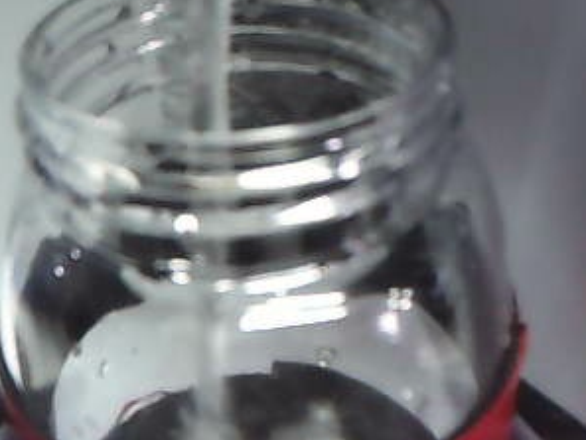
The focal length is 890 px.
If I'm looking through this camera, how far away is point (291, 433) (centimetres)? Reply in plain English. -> Maybe 8 cm.
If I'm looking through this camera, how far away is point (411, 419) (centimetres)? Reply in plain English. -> Maybe 9 cm.
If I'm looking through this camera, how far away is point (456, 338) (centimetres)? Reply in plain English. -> Maybe 9 cm.
